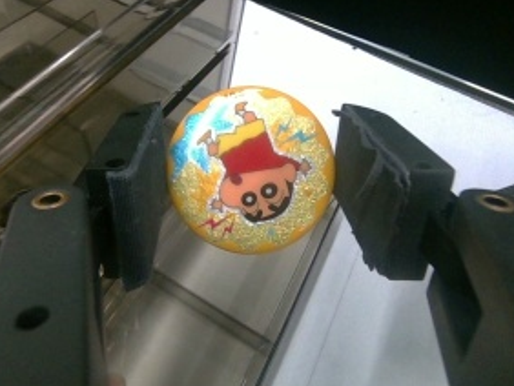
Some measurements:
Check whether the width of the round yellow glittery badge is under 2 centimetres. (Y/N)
N
